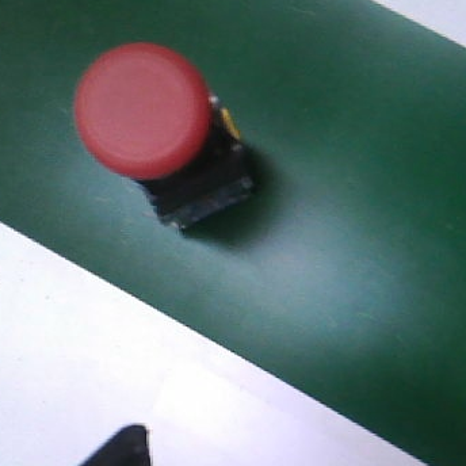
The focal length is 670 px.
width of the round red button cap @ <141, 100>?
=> About 3.6 cm.
